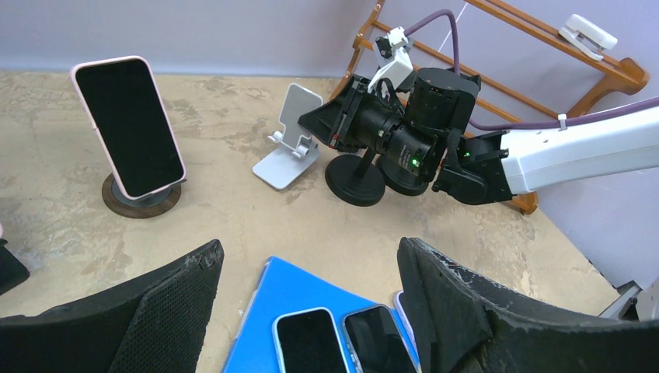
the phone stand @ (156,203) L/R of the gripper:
left
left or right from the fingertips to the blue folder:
left
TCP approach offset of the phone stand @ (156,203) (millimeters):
197
